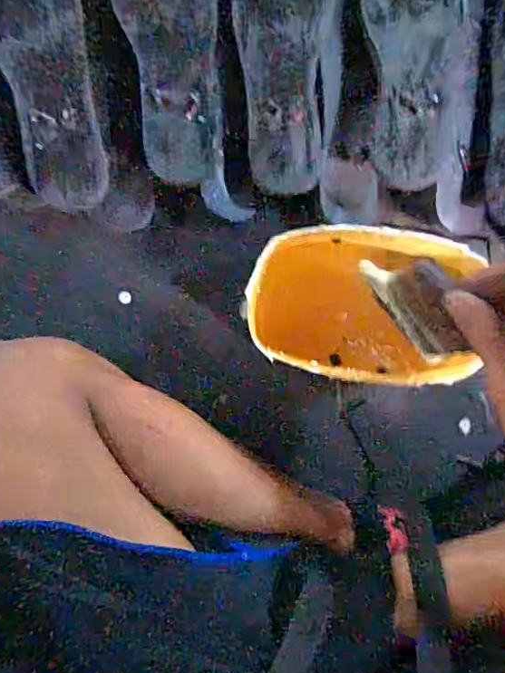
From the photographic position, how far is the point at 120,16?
46.8cm

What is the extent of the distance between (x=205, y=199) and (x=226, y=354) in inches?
5.84

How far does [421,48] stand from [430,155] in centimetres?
9.2

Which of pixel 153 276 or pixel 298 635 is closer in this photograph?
pixel 298 635

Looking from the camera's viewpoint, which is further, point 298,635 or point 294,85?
point 294,85

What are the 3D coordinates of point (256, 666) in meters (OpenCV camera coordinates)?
(0.003, 0.253, 0.390)

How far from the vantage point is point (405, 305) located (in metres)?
0.38

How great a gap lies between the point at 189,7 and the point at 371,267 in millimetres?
297

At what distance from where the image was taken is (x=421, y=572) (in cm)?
41.3

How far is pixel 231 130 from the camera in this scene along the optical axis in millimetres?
469

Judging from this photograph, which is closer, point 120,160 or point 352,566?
point 352,566

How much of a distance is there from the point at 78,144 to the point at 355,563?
438 millimetres

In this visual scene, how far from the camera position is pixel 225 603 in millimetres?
410

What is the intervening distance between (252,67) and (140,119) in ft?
0.36

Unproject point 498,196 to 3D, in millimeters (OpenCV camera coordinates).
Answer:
(226, -129, 475)

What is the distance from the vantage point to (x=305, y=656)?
396 mm

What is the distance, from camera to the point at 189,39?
46.9cm

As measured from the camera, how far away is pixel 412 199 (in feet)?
1.58

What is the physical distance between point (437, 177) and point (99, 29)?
330mm

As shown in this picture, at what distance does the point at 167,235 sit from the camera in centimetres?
49.5

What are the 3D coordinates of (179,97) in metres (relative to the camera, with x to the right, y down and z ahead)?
(-0.064, -0.212, 0.465)
